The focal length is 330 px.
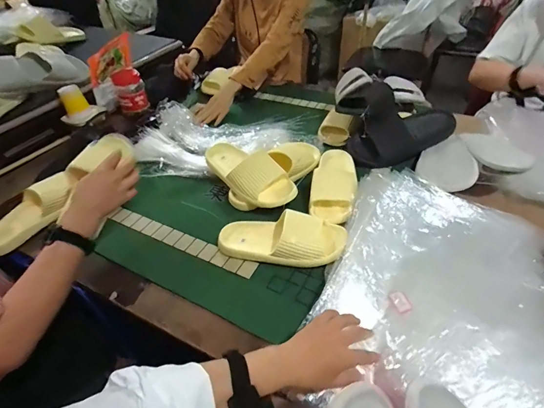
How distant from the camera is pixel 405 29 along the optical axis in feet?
5.561

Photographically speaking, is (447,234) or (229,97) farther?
(229,97)

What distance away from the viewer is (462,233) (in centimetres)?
58.0

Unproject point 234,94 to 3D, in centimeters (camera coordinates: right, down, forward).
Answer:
(-12.0, -34.7, 105.5)

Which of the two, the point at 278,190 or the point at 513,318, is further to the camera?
the point at 278,190

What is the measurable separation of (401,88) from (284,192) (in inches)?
18.05

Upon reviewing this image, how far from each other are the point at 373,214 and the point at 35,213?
2.290ft

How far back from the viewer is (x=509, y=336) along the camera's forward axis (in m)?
0.459

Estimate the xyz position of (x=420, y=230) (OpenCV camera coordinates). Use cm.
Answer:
(26.2, 4.6, 58.7)

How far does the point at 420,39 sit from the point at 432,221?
1717mm

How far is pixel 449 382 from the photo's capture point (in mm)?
430

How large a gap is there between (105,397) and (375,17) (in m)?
2.204

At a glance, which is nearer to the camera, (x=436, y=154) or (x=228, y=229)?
(x=228, y=229)

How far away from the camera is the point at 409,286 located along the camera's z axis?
533 millimetres

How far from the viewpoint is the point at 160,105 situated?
979 millimetres

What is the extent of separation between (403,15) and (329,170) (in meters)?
1.369

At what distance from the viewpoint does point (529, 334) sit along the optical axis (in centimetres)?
45.5

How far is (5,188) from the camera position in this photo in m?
0.911

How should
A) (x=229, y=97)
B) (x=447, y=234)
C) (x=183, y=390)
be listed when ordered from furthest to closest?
(x=229, y=97), (x=447, y=234), (x=183, y=390)

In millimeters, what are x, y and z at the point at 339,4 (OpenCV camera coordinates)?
(422, -1253, 2091)

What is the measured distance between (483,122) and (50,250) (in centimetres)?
104.1

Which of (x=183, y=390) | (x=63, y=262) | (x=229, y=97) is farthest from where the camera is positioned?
(x=229, y=97)

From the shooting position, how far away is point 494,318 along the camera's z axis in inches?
18.88
